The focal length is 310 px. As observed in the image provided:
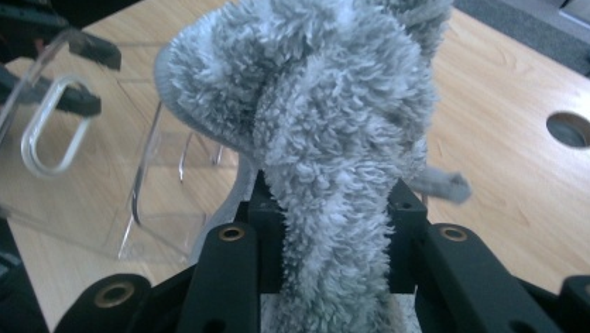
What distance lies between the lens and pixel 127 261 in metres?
0.28

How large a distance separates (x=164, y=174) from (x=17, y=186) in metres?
0.16

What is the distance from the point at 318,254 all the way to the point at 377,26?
55 millimetres

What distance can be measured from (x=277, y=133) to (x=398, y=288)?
0.167 feet

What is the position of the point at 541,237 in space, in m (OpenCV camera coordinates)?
(0.226, 0.065, 0.278)

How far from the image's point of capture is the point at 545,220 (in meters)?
0.29

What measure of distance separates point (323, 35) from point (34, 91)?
0.23 meters

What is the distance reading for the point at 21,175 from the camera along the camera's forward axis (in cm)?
33.3

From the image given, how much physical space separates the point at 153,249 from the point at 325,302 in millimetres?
259

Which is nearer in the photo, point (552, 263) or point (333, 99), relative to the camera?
point (333, 99)

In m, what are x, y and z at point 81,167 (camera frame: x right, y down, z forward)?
(-0.234, 0.001, 0.335)

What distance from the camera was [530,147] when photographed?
324mm

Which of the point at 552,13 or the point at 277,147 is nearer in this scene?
the point at 277,147

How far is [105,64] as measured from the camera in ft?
0.87

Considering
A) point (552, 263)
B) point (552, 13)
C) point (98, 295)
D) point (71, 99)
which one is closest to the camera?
point (98, 295)

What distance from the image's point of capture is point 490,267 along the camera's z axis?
0.06 meters

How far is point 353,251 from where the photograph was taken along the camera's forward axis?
7.4cm

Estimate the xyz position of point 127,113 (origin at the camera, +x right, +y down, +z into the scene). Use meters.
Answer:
(-0.202, -0.064, 0.369)

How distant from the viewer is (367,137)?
7.2 cm

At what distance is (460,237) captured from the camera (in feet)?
0.23

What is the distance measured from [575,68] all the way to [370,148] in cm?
165.7

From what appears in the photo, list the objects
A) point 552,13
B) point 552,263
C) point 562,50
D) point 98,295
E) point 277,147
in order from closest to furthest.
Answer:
1. point 98,295
2. point 277,147
3. point 552,263
4. point 562,50
5. point 552,13

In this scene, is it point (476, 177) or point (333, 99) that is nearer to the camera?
point (333, 99)
